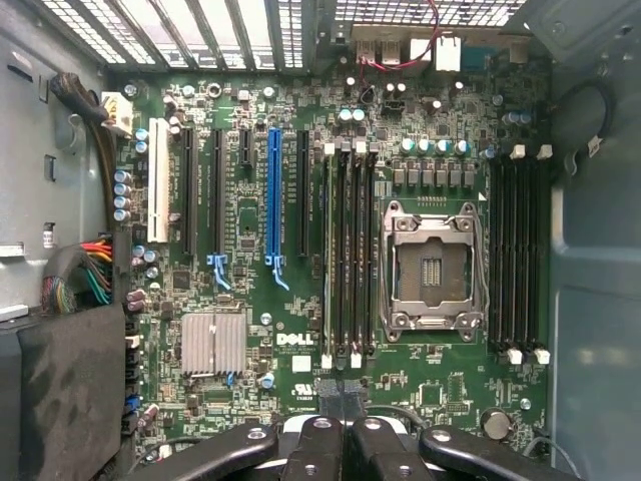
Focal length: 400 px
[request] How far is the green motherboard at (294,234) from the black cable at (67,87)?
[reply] Somewhere around 16.7 centimetres.
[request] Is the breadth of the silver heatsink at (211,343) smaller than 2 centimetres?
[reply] No.
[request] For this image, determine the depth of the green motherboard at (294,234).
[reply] I'd say 29.4 centimetres.
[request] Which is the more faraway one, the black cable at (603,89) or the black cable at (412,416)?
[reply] That would be the black cable at (412,416).
